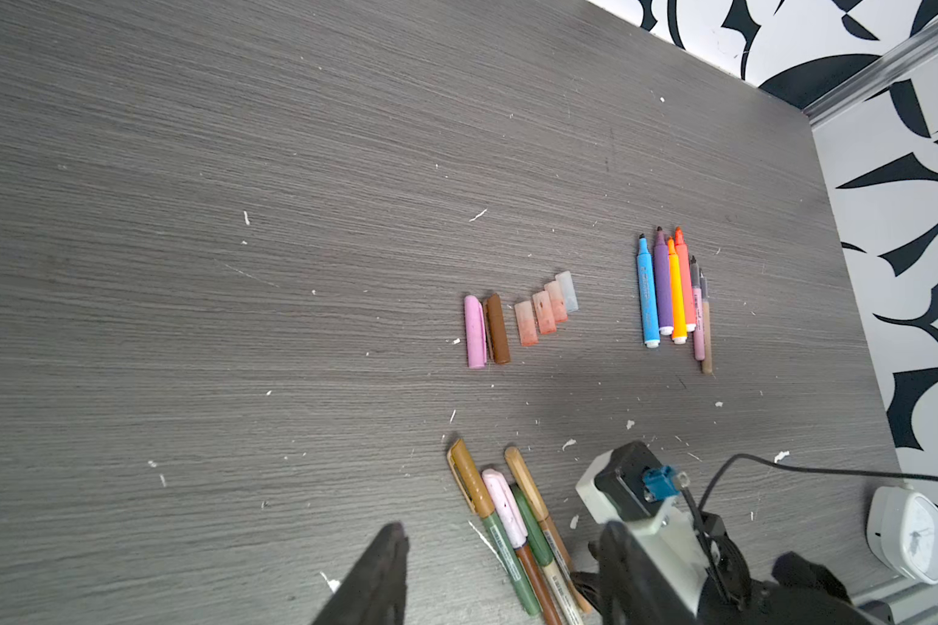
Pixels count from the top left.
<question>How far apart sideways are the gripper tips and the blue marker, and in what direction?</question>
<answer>Right 0.165 metres.</answer>
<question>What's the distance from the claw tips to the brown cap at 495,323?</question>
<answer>About 0.265 metres.</answer>
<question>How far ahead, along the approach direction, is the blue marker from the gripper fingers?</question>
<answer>About 0.328 metres.</answer>
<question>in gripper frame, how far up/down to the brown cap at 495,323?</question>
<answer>Down 0.077 metres.</answer>
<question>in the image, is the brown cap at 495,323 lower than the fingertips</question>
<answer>No.</answer>
